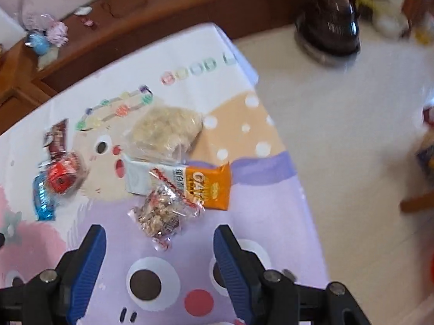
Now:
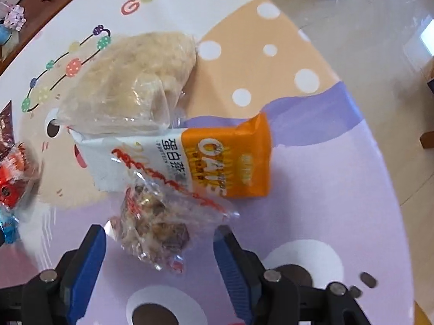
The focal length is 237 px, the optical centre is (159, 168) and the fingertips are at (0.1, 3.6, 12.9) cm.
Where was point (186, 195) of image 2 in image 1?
[183, 199]
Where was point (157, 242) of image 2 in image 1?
[161, 222]
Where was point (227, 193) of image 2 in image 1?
[204, 203]
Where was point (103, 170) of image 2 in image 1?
[136, 180]
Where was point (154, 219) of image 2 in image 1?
[164, 209]
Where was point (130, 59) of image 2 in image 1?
[166, 124]
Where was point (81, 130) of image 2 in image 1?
[130, 155]
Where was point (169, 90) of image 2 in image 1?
[183, 145]
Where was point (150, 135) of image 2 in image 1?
[169, 165]
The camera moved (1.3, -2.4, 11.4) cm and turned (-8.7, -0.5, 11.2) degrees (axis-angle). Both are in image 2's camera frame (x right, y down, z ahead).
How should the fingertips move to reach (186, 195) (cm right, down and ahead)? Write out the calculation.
Same point in image 1: (183, 199)
Lens distortion: small
Without the rotation = (183, 199) rotated by (8.7, 0.5, -11.2) degrees = (187, 158)
Disparity in y = 158 - 195 = -37 px
Pixels from centre = 158 - 168 = -10 px
Depth = (focal length * move down - pixels from centre * move ahead) / disparity = (237 * (-2.4) - (-10) * 11.4) / (-37) = (-568.8 - (-114)) / (-37) = -454.8 / (-37) = 12.3 cm
Right of the camera = (x - centre x) * depth / focal length = (186 - 159) * 12.3 / 237 = 1.4 cm
Down from the camera = (y - centre y) * depth / focal length = (195 - 168) * 12.3 / 237 = 1.4 cm
From the fingertips = (right, down, depth) - fingertips = (1.4, 1.4, 12.3) - (0.1, 3.6, 12.9) = (1.3, -2.2, -0.6) cm
Between the fingers? no
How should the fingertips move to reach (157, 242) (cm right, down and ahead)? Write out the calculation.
Same point in image 1: (161, 222)
Lens distortion: small
Without the rotation = (161, 222) rotated by (8.7, 0.5, -11.2) degrees = (170, 184)
Disparity in y = 184 - 242 = -58 px
Pixels from centre = 184 - 168 = 16 px
Depth = (focal length * move down - pixels from centre * move ahead) / disparity = (237 * (-2.4) - 16 * 11.4) / (-58) = (-568.8 - 182.4) / (-58) = -751.2 / (-58) = 13.0 cm
Right of the camera: about -0.1 cm
Down from the camera: about 4.2 cm
From the fingertips = (right, down, depth) - fingertips = (-0.1, 4.2, 13.0) - (0.1, 3.6, 12.9) = (-0.2, 0.6, 0.1) cm
Between the fingers? yes
